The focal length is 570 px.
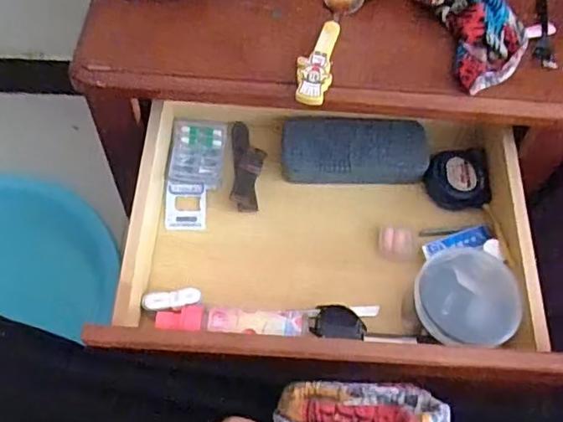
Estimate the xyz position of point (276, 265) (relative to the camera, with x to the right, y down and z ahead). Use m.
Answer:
(-0.006, 0.056, 0.584)

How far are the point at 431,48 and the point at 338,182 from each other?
0.161 m

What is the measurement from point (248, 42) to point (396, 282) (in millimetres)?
277

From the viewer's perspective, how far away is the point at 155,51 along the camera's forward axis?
0.512m

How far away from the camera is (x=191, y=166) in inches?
24.54

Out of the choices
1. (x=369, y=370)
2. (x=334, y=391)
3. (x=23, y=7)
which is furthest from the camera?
(x=23, y=7)

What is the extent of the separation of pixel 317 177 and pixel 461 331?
0.209 m

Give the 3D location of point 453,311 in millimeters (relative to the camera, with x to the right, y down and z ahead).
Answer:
(164, 96, 547)

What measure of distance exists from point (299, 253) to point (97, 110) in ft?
0.808

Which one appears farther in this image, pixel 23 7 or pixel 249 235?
pixel 23 7

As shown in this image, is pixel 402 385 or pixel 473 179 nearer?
pixel 402 385

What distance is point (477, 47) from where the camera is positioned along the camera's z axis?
1.728 feet

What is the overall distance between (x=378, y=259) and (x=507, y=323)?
5.41 inches

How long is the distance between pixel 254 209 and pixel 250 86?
0.146 m

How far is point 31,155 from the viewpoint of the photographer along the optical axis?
1.329 metres

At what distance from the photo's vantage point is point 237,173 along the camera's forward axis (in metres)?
0.623

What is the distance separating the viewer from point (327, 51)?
515 mm

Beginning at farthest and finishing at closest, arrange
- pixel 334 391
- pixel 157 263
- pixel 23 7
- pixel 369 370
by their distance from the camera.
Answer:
1. pixel 23 7
2. pixel 157 263
3. pixel 369 370
4. pixel 334 391

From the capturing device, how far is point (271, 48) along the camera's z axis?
52.1cm

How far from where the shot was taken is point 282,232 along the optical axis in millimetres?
603

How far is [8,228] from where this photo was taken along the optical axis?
851 mm

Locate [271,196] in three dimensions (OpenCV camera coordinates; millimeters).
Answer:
(-11, -16, 615)

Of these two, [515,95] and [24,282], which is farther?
[24,282]
